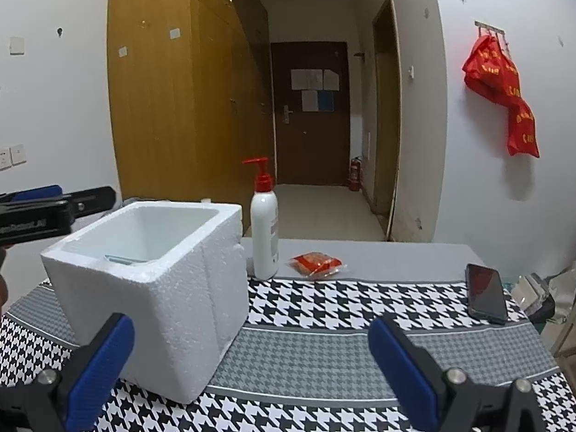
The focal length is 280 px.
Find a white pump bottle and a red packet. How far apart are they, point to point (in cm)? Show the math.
White pump bottle: pixel (265, 225), depth ≈ 44.1 cm
Red packet: pixel (317, 264), depth ≈ 47.2 cm
Offset across the image ≈ 11.2 cm
Depth offset = 47.2 - 44.1 = 3.1 cm
Straight-line distance = √(offset across the image² + depth offset²) = √(11.2² + 3.1²) = 11.6 cm
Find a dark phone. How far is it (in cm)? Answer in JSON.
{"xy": [486, 292], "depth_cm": 35.0}
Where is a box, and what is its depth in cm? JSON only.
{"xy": [158, 290], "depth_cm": 19.6}
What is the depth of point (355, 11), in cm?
274.1
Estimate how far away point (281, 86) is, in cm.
348.7
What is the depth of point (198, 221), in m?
0.35
